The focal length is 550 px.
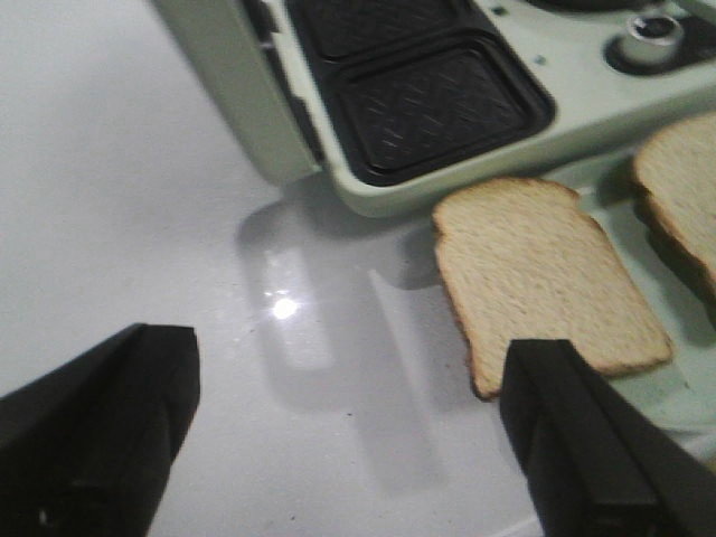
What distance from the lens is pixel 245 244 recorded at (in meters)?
0.398

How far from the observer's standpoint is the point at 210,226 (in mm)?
412

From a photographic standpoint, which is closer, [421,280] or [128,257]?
[421,280]

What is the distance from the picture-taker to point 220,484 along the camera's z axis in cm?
30.6

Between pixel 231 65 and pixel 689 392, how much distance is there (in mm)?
286

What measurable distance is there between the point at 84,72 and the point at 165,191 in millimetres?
203

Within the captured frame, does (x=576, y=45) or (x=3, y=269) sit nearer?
(x=576, y=45)

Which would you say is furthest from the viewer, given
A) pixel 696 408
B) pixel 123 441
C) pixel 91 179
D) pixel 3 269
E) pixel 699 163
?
pixel 91 179

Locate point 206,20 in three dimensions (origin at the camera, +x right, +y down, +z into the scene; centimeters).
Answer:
(-5.9, -8.6, 21.4)

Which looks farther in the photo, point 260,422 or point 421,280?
point 421,280

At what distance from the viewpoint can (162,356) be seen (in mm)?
97

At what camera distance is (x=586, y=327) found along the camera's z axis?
0.305m

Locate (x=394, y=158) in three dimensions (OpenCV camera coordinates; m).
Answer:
(0.023, -0.055, 0.351)

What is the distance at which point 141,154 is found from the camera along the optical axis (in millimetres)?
467

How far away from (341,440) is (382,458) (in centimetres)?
2.5

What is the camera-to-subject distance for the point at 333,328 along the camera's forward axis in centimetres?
34.9

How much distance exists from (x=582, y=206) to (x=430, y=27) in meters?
0.176

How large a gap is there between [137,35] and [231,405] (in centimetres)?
42.2

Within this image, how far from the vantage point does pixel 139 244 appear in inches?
16.21

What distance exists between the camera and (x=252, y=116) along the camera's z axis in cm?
25.5

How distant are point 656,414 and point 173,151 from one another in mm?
395

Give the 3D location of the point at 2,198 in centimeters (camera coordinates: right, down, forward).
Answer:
(-29.6, -3.7, 46.0)

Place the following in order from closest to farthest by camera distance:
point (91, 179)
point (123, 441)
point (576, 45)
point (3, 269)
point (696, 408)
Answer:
point (123, 441) < point (696, 408) < point (576, 45) < point (3, 269) < point (91, 179)
